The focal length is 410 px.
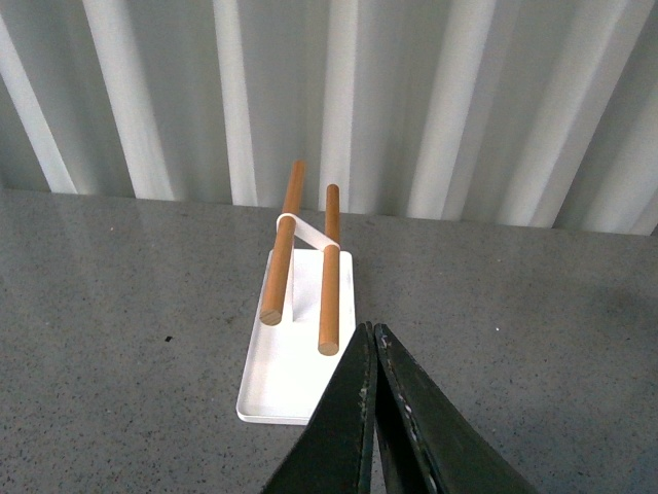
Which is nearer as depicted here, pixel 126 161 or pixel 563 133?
pixel 563 133

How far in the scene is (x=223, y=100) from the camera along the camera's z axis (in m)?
0.564

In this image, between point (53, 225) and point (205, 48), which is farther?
point (53, 225)

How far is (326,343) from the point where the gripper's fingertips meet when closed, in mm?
181

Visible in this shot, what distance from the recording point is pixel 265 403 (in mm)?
362

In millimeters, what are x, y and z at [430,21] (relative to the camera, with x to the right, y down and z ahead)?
(126, -288, 506)

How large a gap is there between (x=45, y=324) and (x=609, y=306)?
0.655 metres

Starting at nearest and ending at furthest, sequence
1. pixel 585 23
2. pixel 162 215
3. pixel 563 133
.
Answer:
pixel 585 23, pixel 563 133, pixel 162 215

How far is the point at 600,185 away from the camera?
2.109 ft

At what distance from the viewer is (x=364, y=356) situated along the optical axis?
0.083 meters

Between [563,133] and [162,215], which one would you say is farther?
[162,215]

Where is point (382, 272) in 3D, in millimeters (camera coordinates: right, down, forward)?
(71, 25, 537)

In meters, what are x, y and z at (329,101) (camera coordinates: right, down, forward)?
(0.001, -0.208, 0.561)

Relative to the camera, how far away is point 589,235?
0.659 meters

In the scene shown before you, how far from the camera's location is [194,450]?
1.068 feet

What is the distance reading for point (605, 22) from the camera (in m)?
0.487

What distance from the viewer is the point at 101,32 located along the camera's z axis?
509 millimetres

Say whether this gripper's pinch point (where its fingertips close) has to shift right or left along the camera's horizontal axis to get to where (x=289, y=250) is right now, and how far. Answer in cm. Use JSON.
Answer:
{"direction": "left", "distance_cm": 4.0}

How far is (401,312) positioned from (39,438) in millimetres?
359

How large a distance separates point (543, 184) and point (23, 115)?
0.771m

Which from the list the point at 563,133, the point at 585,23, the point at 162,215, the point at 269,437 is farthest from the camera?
the point at 162,215

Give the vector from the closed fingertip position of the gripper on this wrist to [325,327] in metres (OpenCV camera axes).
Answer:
(-0.011, 0.031, 0.187)

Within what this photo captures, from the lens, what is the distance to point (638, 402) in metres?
0.391

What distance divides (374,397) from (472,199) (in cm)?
63.3

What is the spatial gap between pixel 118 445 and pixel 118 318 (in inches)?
6.10

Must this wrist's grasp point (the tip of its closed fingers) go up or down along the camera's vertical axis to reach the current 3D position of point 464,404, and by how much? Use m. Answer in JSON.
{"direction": "down", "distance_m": 0.118}

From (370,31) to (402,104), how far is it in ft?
0.371
